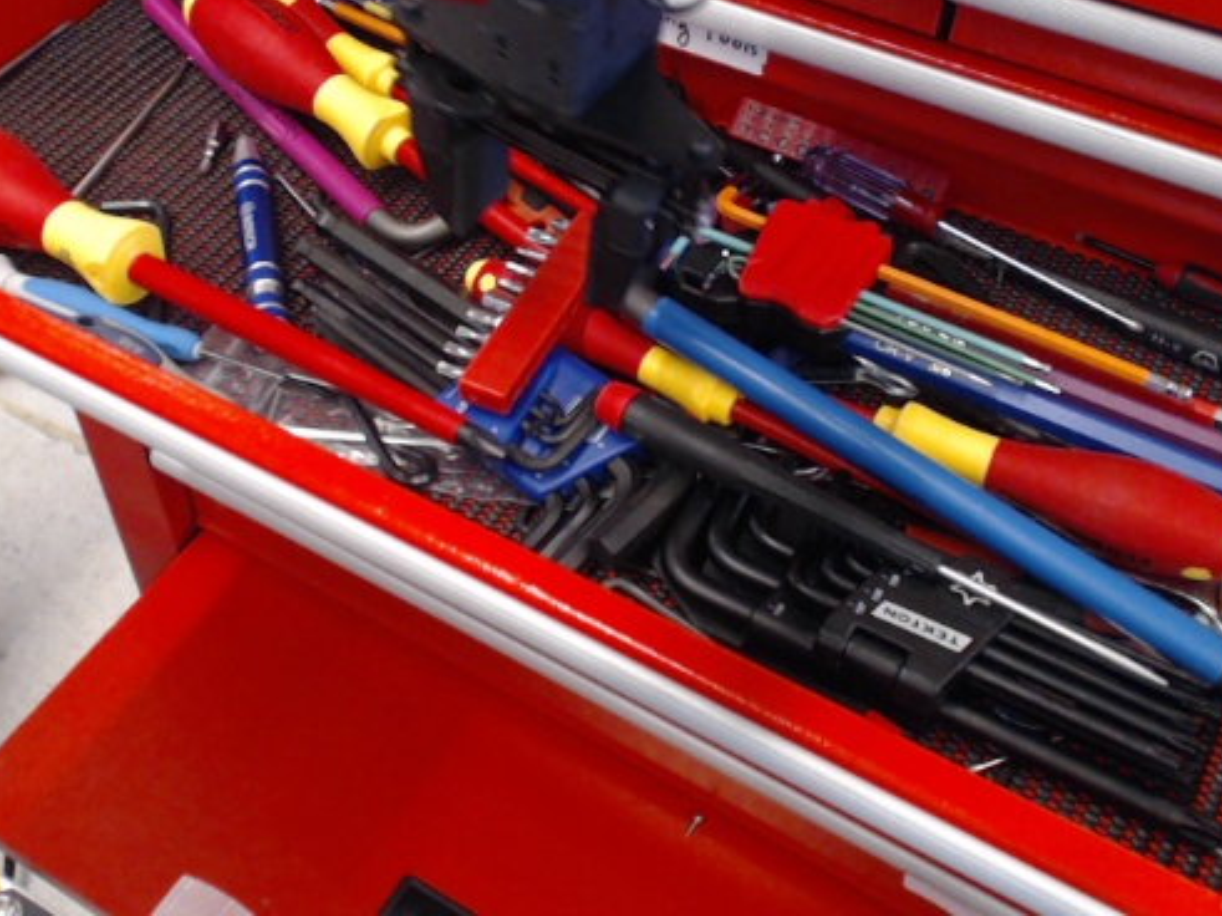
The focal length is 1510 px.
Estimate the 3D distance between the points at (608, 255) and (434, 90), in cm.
6.4
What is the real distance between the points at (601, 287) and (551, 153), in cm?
4.1
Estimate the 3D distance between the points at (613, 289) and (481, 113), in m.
0.060
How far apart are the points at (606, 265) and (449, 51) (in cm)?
7.0
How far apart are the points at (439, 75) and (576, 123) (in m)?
0.049
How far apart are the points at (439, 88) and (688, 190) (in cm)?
7.5
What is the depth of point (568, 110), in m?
0.381
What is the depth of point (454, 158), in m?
0.427
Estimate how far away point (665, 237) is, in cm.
42.6
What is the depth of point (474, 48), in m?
0.396
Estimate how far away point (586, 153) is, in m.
0.400
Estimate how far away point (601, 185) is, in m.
0.403
